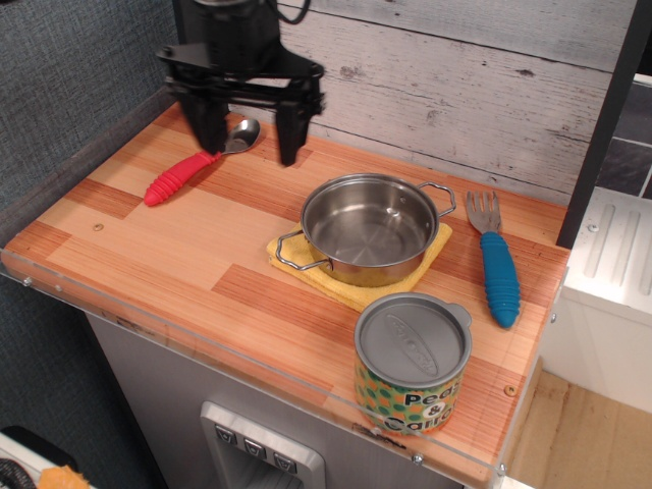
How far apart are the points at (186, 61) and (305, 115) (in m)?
0.08
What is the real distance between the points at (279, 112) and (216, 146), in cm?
6.8
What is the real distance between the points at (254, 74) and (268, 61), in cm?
1.3
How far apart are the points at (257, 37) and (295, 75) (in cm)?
3.0
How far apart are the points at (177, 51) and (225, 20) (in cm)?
5.4
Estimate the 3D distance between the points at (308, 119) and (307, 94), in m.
0.03
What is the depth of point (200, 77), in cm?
38.0
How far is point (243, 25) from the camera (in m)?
0.33
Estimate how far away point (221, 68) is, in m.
0.35
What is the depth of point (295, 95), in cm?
35.8
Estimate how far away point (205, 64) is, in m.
0.36
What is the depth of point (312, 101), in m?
0.36
